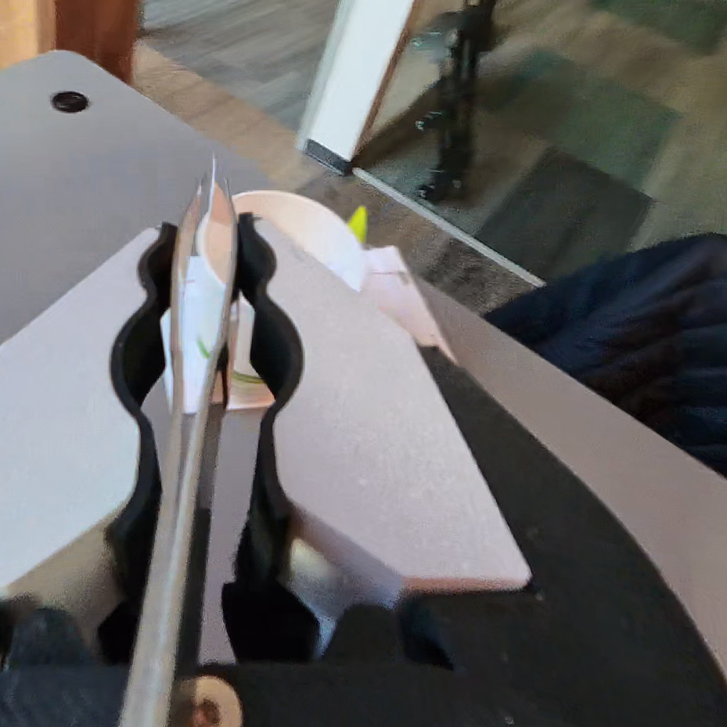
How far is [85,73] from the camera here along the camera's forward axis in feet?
1.72

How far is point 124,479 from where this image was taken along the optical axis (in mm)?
73

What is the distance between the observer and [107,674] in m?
0.05

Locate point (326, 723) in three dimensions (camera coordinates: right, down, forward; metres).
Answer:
(-0.004, 0.028, 0.055)

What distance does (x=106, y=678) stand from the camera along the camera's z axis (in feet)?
0.17

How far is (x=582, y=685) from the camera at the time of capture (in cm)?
6.6

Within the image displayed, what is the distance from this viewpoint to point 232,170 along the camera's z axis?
1.685ft

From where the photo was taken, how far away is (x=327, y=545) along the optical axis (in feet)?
0.24

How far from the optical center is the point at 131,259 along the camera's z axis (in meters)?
0.11

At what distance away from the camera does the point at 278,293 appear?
0.11 meters
